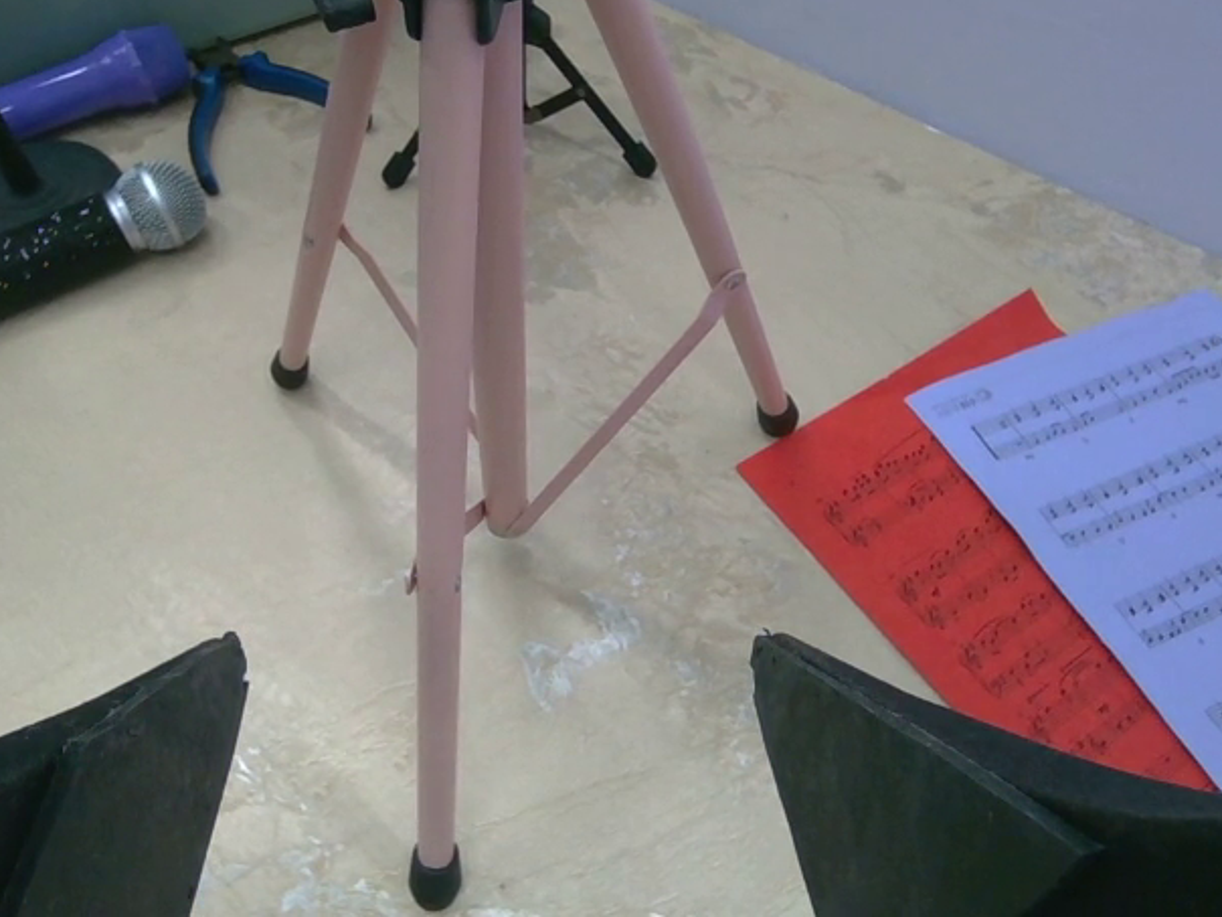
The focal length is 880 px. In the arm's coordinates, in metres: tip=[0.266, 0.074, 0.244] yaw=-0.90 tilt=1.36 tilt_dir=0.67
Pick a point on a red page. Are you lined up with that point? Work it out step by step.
Red page: at (862, 482)
Going straight down, the gripper lands at: (516, 890)
Gap right in the picture: about 0.174 m
Gap up in the picture: about 0.177 m
Picture right, in the arm's axes = (cos(yaw), sin(yaw)) = (cos(-0.90), sin(-0.90)) = (0.622, -0.783)
Picture up, in the arm's axes = (-sin(yaw), cos(yaw)) = (0.783, 0.622)
Move = gap right * picture right + gap up * picture up = 0.174 * (0.622, -0.783) + 0.177 * (0.783, 0.622) = (0.247, -0.026) m
Target = tip + move = (0.266, 0.074) + (0.247, -0.026) = (0.513, 0.048) m
Length of the move = sqrt(0.247^2 + (-0.026)^2) = 0.248 m
Lined up (within 0.02 m)? 0.248 >= 0.02, so no
